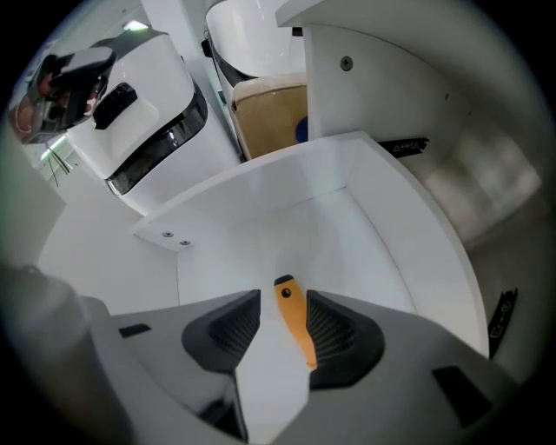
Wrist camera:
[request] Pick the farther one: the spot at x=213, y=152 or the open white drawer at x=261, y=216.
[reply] the spot at x=213, y=152
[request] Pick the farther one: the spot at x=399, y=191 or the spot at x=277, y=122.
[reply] the spot at x=277, y=122
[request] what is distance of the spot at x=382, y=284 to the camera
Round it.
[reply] roughly 12 cm
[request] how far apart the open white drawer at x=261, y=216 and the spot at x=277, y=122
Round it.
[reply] roughly 17 cm
